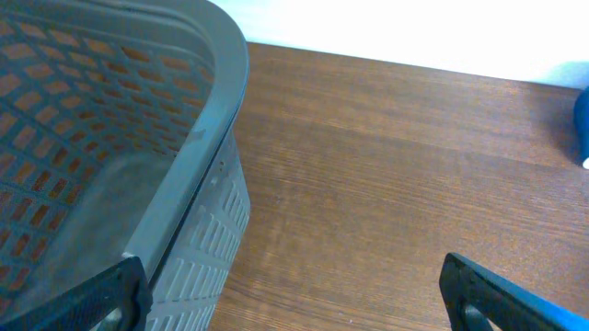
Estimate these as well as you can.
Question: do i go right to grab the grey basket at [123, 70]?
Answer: nope

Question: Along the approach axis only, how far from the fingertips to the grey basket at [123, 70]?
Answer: about 0.208 m

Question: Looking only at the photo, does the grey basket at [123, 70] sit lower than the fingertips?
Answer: nope

